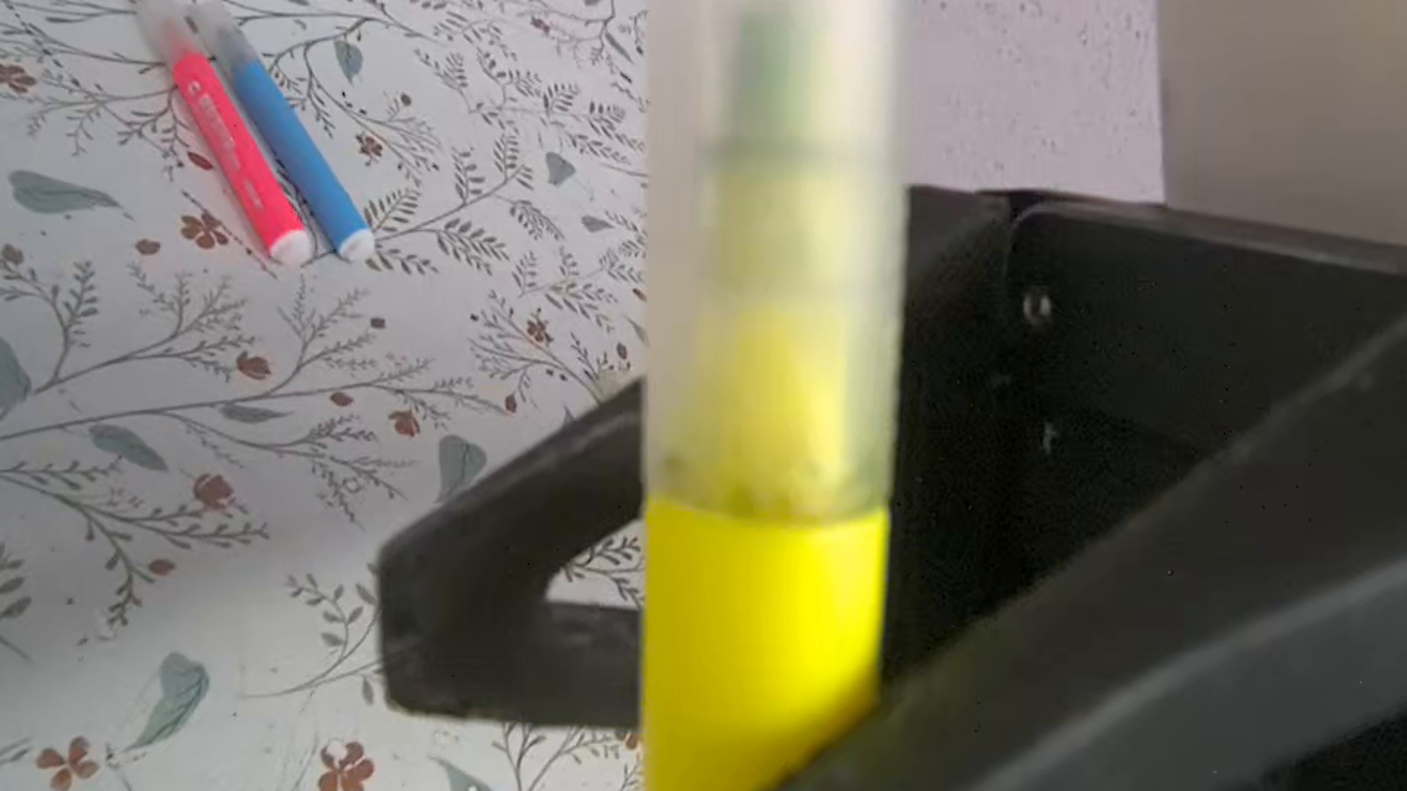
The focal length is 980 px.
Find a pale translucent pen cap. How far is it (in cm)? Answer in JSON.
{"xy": [777, 136], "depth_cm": 5.3}
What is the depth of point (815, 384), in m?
0.057
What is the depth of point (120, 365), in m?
0.319
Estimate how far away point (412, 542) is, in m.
0.088
